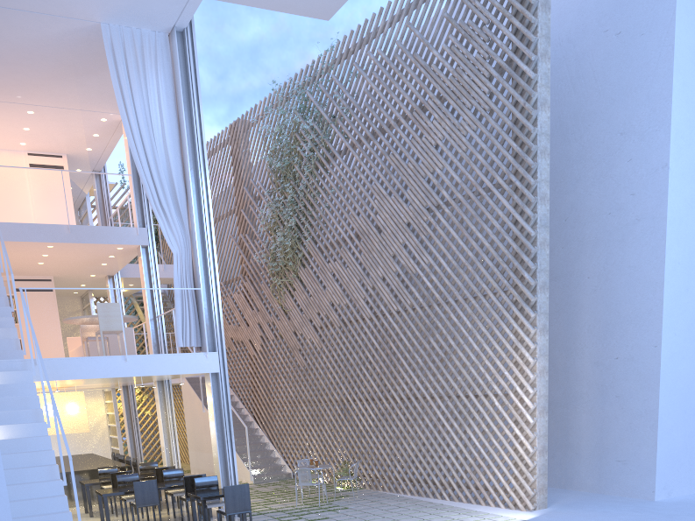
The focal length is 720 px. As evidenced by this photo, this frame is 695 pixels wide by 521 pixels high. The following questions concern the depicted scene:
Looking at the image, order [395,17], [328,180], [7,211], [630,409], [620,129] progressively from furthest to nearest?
[7,211] > [328,180] > [395,17] > [620,129] > [630,409]

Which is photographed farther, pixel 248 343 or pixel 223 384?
pixel 248 343

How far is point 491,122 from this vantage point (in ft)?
20.3

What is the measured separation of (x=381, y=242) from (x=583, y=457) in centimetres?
269

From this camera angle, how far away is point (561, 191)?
6967 mm

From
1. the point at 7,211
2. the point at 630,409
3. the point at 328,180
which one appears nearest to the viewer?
the point at 630,409

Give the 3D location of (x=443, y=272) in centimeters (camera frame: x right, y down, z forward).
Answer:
(80, 11, 652)

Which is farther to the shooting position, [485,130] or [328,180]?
[328,180]

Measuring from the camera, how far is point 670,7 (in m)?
6.21

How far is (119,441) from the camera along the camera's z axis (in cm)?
1032

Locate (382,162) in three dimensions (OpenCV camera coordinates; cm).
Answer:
(31, -78, 729)

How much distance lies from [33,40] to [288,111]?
2.84 metres

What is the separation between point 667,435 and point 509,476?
4.26 feet

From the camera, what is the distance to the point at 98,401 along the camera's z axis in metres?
11.0

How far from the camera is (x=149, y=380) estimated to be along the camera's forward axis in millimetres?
7358

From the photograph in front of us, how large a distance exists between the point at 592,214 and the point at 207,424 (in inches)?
202

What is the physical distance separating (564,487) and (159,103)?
464 centimetres

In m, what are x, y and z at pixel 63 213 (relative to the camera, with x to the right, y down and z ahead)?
(-3.18, -0.47, 8.94)

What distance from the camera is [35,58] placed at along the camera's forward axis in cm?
683

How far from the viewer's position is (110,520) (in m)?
6.15

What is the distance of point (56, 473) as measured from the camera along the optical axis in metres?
4.58

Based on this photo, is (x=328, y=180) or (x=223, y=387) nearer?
(x=223, y=387)

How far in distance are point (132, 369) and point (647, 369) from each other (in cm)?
407
